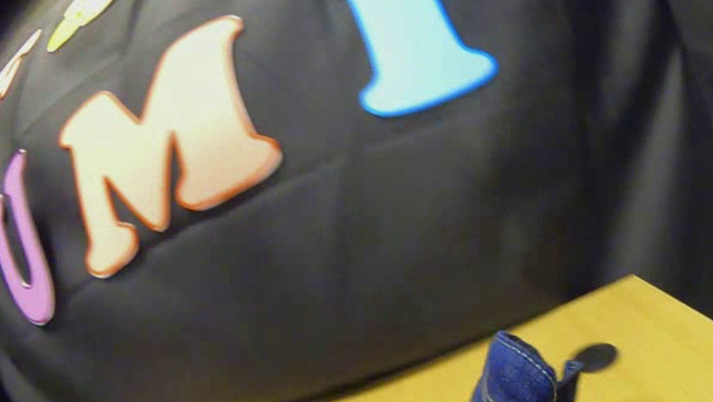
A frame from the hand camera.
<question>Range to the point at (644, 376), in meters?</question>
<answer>Around 0.240 m.</answer>
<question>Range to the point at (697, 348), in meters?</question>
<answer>Around 0.230 m.</answer>
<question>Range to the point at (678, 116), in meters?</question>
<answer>Around 0.429 m.</answer>
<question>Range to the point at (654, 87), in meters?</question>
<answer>Around 0.437 m.</answer>
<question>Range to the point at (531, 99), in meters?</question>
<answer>Around 0.440 m.</answer>
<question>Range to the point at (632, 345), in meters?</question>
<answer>Around 0.292 m.</answer>
